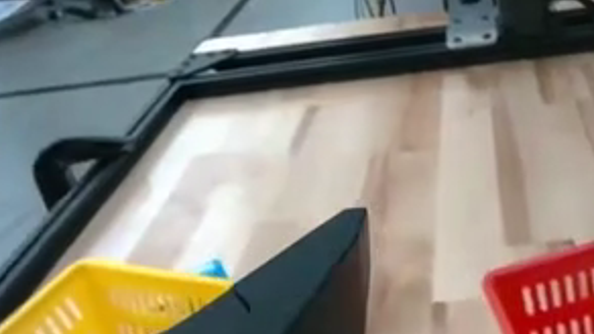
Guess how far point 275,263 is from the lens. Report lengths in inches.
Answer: The camera is separated from point 275,263 by 3.4 in.
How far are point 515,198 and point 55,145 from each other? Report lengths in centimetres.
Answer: The distance of point 515,198 from point 55,145 is about 38.0 cm.
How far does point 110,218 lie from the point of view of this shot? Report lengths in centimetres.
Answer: The z-distance from the camera to point 110,218 is 54.9 cm.
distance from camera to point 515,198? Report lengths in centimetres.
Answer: The distance between the lens and point 515,198 is 43.4 cm.
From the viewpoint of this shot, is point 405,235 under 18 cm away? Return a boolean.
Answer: False
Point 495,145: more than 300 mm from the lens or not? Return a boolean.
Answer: True
